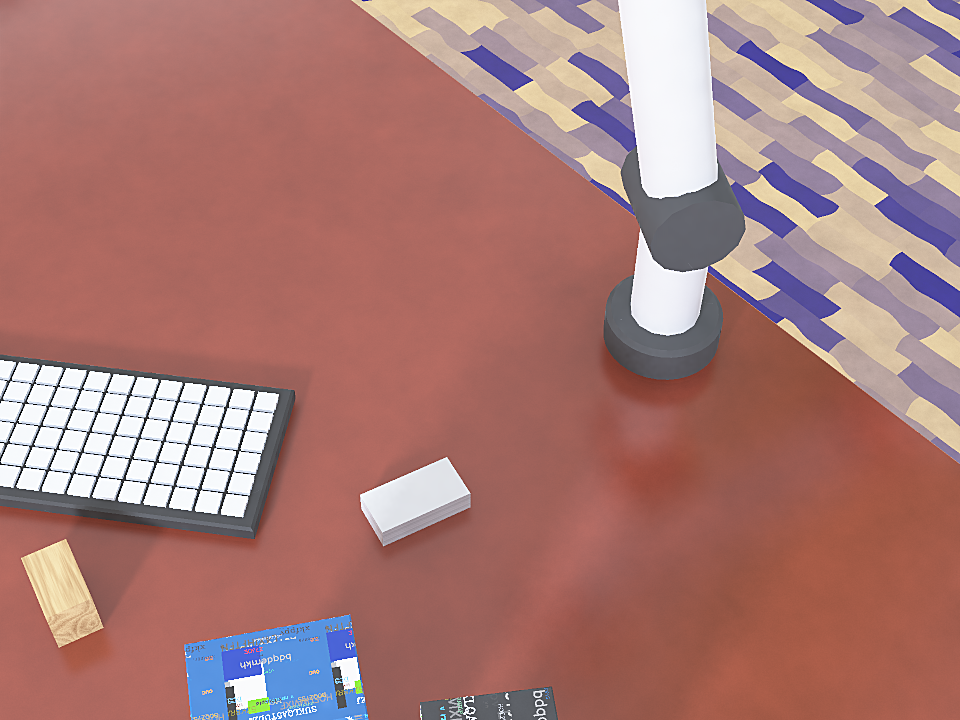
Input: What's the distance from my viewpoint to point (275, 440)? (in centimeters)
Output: The picture puts point (275, 440) at a depth of 108.5 cm.
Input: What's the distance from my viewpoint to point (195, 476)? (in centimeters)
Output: The picture puts point (195, 476) at a depth of 106.0 cm.
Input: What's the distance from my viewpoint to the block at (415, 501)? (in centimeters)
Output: The picture puts the block at (415, 501) at a depth of 104.6 cm.
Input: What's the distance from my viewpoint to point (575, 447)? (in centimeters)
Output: The picture puts point (575, 447) at a depth of 110.0 cm.
